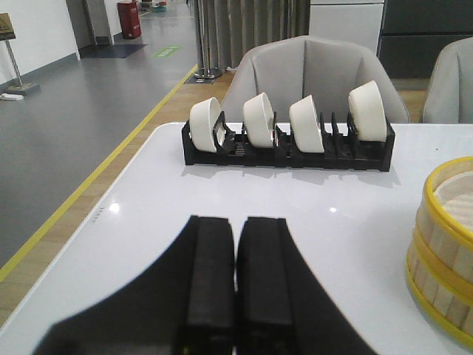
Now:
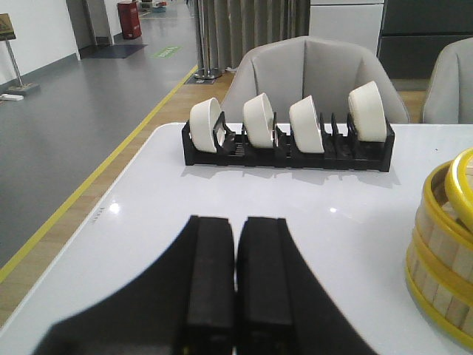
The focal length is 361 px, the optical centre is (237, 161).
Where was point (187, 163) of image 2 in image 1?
[187, 163]
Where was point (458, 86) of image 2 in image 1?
[458, 86]
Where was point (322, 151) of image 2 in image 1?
[322, 150]
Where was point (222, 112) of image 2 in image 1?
[222, 112]
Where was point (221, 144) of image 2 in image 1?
[221, 144]
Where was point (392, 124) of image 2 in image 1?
[392, 124]
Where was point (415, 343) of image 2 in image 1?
[416, 343]
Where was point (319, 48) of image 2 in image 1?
[319, 47]
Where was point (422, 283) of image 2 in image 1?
[422, 283]
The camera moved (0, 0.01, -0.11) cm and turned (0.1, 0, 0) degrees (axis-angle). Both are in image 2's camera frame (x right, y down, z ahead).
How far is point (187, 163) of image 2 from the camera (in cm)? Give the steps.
In image 1: (187, 163)
Lens distortion: small
Without the rotation = (187, 163) rotated by (-0.1, 0, 0) degrees = (187, 164)
Parallax in y = 164 − 163 = 1 px, too small to triangulate
Estimated depth ≈ 75.0 cm
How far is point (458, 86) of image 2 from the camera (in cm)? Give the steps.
In image 1: (458, 86)
Lens distortion: small
Without the rotation = (458, 86) rotated by (-0.1, 0, 0) degrees = (458, 87)
Parallax in y = 87 − 86 = 1 px, too small to triangulate
Estimated depth ≈ 96.4 cm
